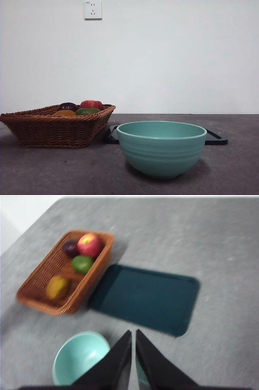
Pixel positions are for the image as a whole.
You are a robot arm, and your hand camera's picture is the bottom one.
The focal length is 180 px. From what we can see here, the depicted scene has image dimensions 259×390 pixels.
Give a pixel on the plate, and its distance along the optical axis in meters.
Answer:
[148,299], 0.458 meters

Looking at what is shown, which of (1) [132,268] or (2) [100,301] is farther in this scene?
(1) [132,268]

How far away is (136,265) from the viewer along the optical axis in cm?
53.6

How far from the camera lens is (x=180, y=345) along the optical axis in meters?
0.381

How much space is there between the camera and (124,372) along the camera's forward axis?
0.088m

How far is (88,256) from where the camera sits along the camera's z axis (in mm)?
530

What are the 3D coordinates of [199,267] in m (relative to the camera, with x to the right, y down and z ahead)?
(0.175, -0.064, 0.479)

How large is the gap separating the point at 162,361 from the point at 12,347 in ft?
1.742

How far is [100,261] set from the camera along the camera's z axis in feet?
1.639

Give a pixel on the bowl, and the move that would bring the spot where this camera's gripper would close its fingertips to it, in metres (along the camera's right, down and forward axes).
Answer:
(81, 355), offset (-0.117, 0.111, 0.287)

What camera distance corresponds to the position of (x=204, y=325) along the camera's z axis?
15.48 inches

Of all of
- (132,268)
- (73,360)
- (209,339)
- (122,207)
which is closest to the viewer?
(209,339)

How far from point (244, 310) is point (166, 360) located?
0.379 m

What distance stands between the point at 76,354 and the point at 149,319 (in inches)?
7.12

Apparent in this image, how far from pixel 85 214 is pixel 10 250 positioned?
0.346 m

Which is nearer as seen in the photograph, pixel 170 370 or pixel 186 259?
pixel 170 370

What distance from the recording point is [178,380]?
0.225 ft

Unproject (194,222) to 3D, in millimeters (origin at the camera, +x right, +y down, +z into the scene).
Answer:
(193, -217, 578)

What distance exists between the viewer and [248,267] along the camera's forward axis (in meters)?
0.443
